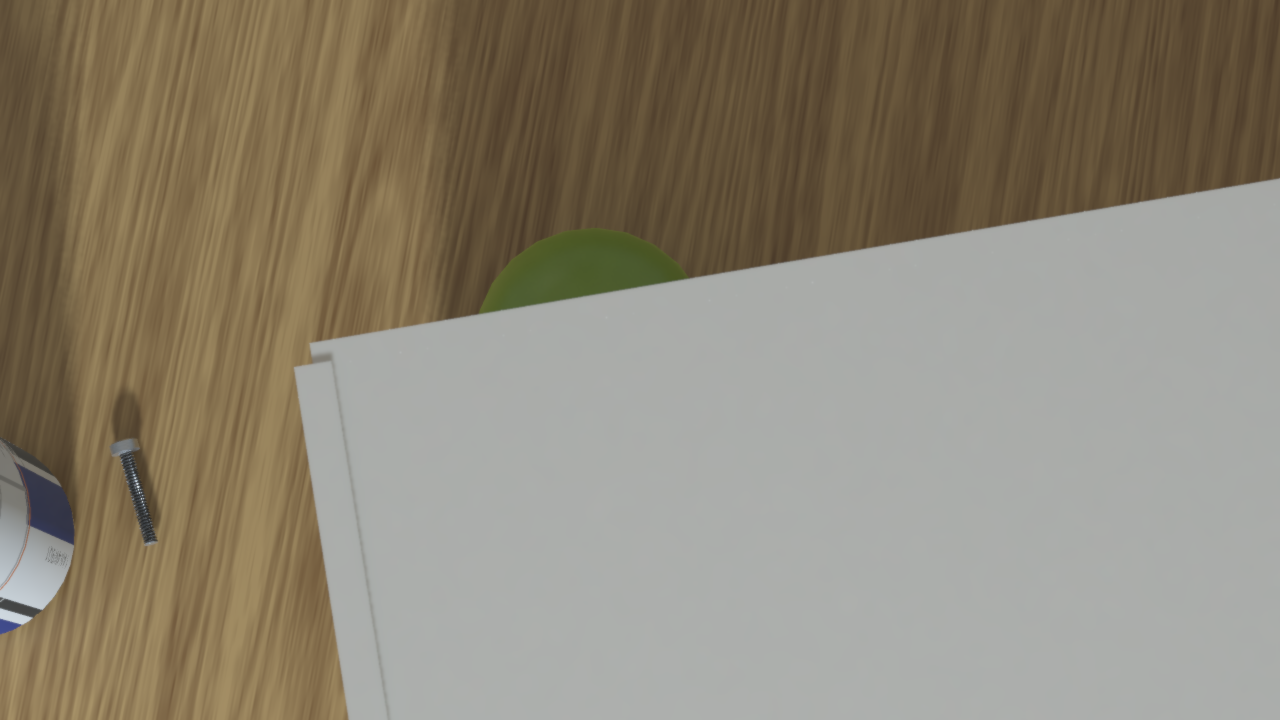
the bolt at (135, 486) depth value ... 29 inches
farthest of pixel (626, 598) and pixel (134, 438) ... Pixel (134, 438)
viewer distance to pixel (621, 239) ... 28 inches
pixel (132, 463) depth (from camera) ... 29 inches
